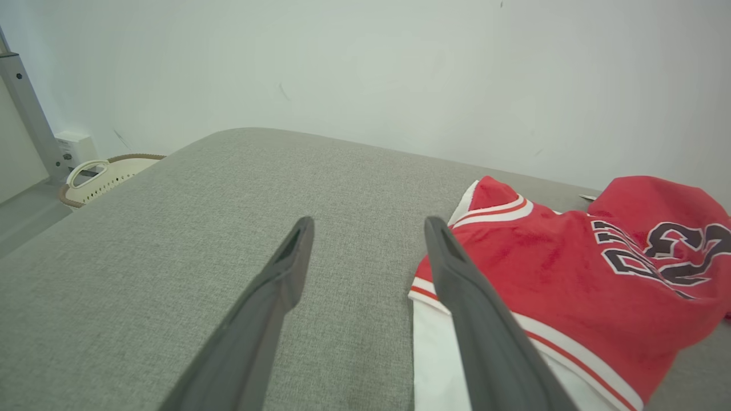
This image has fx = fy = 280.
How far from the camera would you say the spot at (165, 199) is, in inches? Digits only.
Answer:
10.5
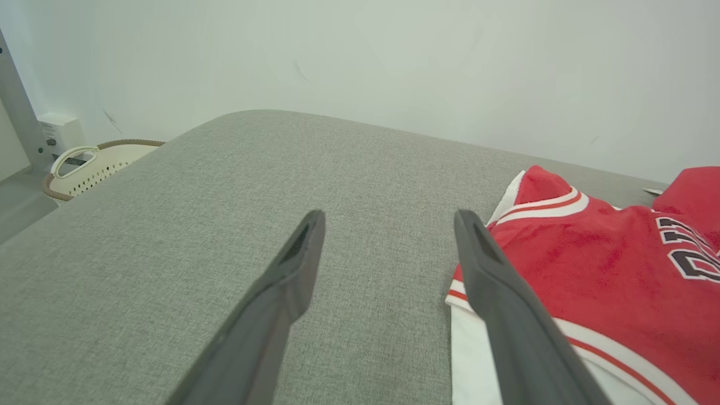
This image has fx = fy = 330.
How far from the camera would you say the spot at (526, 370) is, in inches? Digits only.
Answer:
2.4
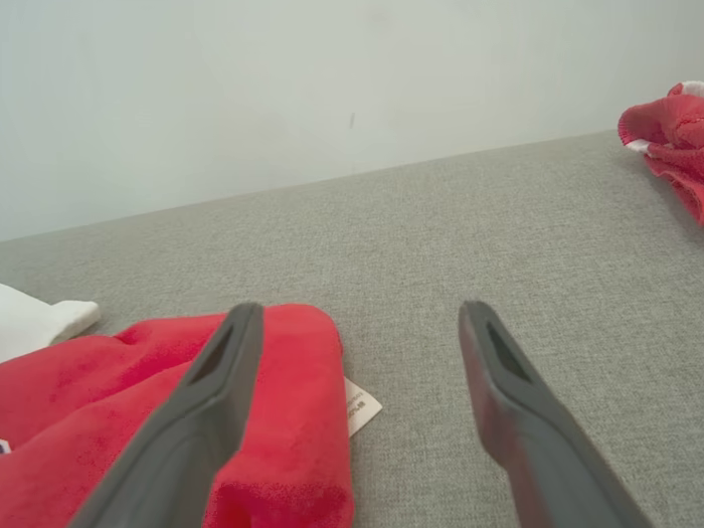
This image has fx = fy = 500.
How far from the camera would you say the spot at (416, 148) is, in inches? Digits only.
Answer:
21.7
